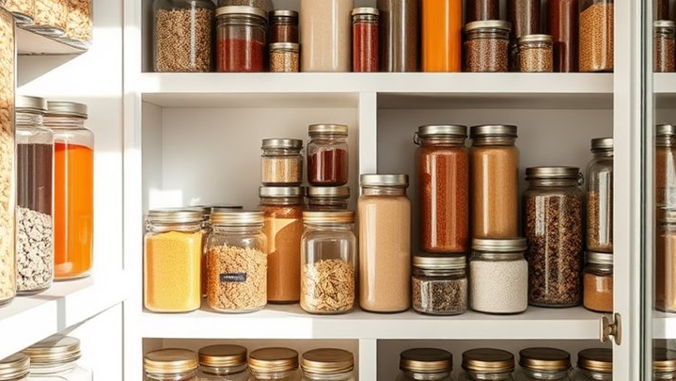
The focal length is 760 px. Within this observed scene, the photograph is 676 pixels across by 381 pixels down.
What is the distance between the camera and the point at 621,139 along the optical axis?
1095mm

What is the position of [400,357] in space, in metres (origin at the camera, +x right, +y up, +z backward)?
(0.11, -0.30, -1.37)

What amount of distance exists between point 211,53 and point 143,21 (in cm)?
15

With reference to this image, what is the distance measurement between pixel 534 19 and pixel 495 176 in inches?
12.1

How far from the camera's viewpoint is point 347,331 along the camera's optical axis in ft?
4.23

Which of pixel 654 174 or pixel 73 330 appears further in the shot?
pixel 73 330

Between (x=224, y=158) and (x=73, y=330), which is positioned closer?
(x=73, y=330)

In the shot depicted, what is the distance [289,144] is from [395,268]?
0.31 metres

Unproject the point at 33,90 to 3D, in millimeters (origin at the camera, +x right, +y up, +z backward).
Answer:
(-535, 175, -1350)

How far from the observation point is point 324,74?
132 centimetres

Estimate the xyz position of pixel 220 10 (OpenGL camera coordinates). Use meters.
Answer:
(-0.21, 0.32, -1.36)

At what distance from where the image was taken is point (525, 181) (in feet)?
4.98

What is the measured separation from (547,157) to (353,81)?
494 mm

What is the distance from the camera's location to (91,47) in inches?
52.4

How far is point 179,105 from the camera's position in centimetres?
155

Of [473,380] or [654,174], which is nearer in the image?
[654,174]

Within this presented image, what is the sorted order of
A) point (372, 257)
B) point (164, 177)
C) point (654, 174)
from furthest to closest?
point (164, 177), point (372, 257), point (654, 174)

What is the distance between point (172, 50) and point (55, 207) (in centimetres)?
39

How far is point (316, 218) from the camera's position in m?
1.32

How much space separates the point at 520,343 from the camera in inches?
61.4

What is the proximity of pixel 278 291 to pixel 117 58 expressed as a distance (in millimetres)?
504

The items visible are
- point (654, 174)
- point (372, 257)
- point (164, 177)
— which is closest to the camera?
point (654, 174)

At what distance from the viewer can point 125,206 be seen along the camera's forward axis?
134 centimetres
